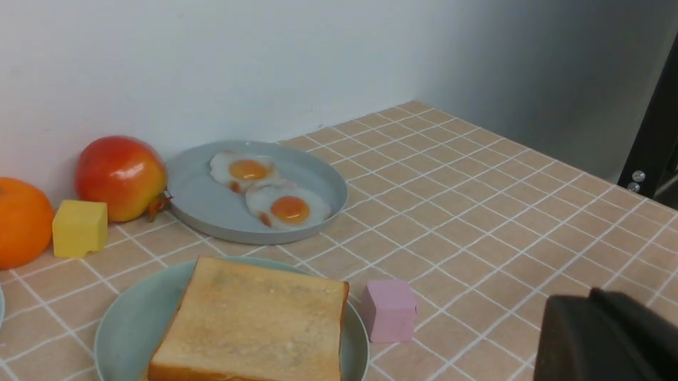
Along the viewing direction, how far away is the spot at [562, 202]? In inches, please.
32.6 in
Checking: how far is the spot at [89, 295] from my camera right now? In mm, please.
527 mm
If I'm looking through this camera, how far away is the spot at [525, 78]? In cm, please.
118.1 cm
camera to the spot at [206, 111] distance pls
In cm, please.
69.0 cm
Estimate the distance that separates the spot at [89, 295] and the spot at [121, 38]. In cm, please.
22.6 cm
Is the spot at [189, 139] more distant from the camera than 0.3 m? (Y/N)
Y
